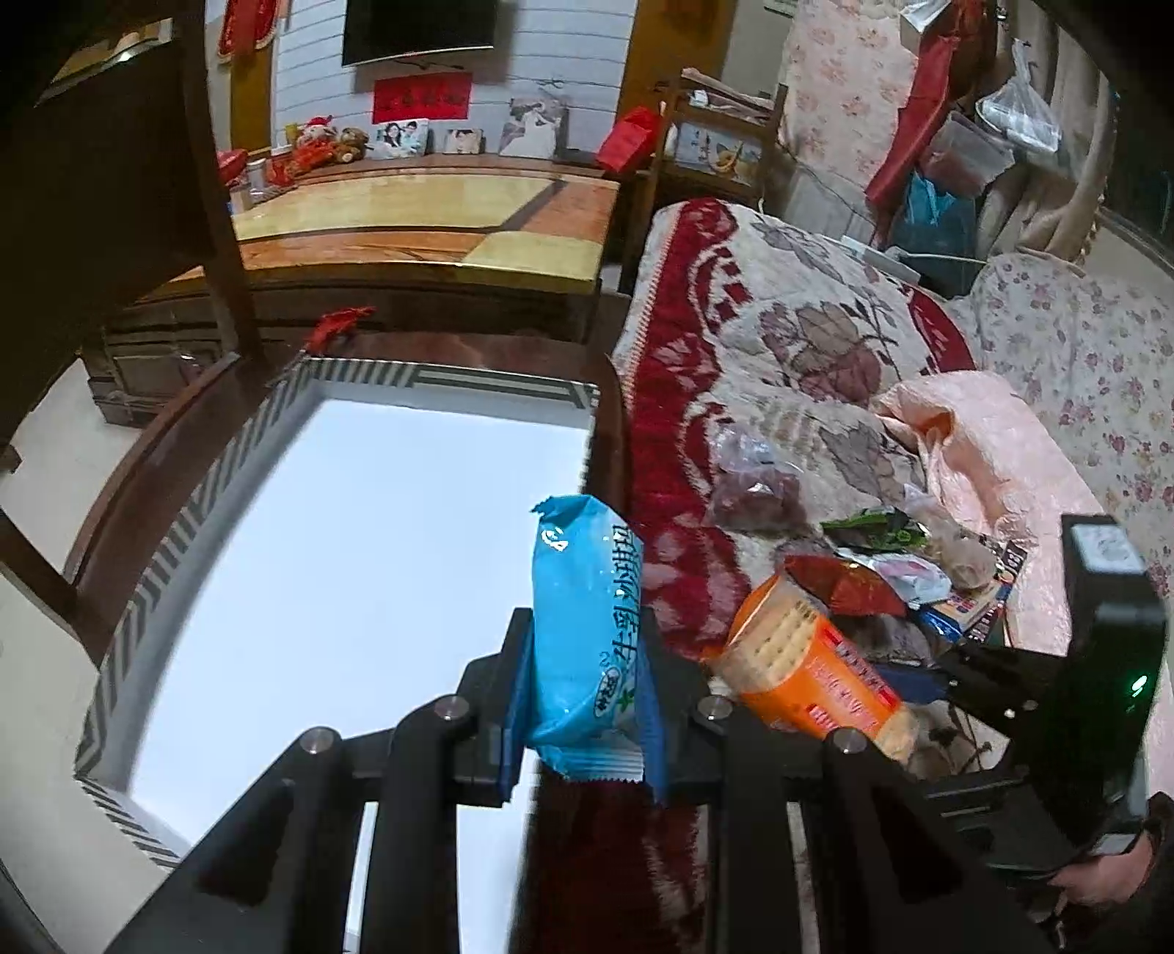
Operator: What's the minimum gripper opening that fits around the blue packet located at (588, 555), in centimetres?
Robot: Approx. 2.5 cm.
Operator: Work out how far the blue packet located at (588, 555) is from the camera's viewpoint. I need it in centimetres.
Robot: Approx. 11.6 cm.
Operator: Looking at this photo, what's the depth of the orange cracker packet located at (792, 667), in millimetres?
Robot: Approx. 169 mm.
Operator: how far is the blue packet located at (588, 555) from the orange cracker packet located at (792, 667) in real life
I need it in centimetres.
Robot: Approx. 11.7 cm.
